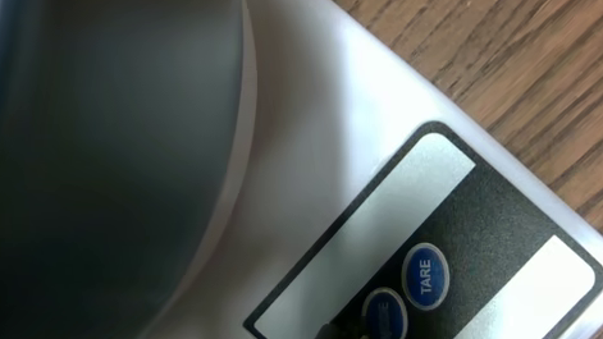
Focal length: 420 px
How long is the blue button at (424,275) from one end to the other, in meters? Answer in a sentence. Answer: At full length, the blue button at (424,275) measures close to 0.016m.
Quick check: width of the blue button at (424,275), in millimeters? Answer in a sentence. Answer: The physical width of the blue button at (424,275) comes out to 11mm.
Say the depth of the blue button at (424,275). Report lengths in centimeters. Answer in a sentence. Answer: The camera is separated from the blue button at (424,275) by 9.7cm.
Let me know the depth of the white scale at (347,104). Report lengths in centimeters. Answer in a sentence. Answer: The white scale at (347,104) is at a depth of 9.8cm.
